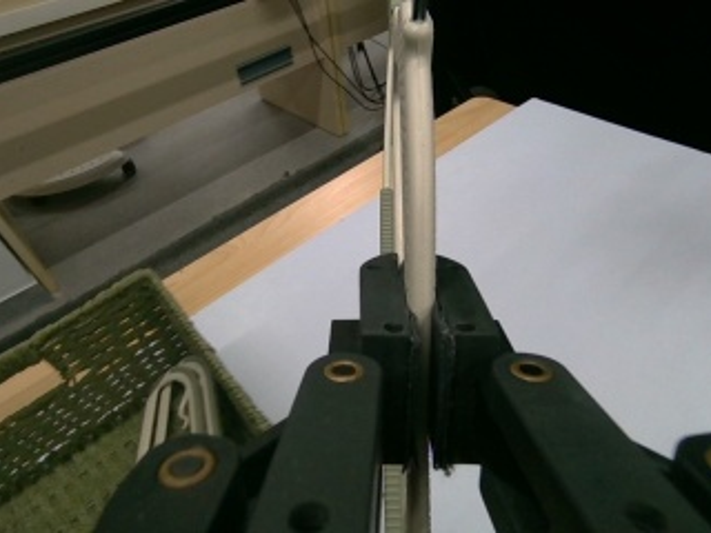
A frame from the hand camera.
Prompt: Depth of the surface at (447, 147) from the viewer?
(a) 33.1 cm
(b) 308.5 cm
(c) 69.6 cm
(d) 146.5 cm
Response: (c)

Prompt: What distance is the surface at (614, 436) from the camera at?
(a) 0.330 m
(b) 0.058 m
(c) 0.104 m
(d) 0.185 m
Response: (b)

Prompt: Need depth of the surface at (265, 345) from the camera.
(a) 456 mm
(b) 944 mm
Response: (a)

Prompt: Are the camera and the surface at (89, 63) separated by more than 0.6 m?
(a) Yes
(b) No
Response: (a)

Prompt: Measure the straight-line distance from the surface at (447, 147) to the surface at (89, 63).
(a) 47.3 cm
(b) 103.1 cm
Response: (b)

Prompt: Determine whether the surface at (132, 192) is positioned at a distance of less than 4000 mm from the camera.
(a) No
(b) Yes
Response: (b)

